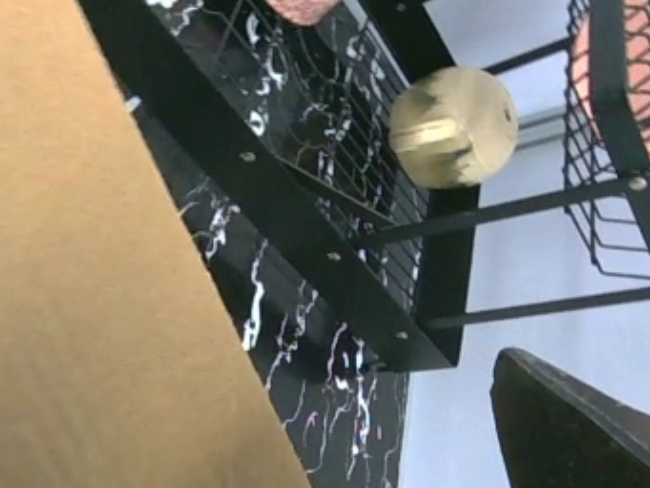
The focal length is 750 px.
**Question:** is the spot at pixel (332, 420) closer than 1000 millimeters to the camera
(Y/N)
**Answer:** Y

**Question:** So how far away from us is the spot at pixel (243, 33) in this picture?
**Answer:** The depth is 54.8 centimeters.

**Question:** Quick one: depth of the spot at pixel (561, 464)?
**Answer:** Looks like 11.4 centimeters.

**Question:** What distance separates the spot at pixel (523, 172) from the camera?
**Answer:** Roughly 80.9 centimeters.

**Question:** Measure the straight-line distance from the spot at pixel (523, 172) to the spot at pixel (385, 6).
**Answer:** My estimate is 25.7 centimeters.

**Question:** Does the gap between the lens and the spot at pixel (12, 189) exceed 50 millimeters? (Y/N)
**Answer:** Y

